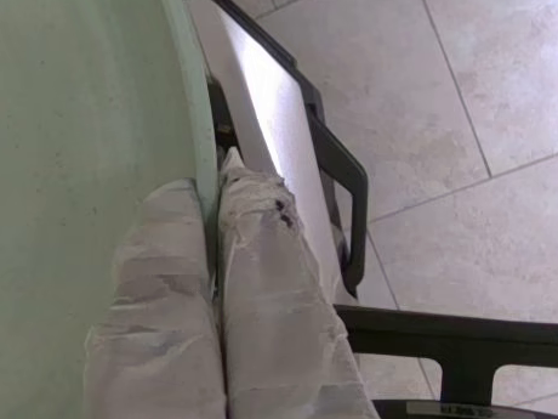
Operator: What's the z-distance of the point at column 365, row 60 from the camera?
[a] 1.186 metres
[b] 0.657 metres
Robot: a
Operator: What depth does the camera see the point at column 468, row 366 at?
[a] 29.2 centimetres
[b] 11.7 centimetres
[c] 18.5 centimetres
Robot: a
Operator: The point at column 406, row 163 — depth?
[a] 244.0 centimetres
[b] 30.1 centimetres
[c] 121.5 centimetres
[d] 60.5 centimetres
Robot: c
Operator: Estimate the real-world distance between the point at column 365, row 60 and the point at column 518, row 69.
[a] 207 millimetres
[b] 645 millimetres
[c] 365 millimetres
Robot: a
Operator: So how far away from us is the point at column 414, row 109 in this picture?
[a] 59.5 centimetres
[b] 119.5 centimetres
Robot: b
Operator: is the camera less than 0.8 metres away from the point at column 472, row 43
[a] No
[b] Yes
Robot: a
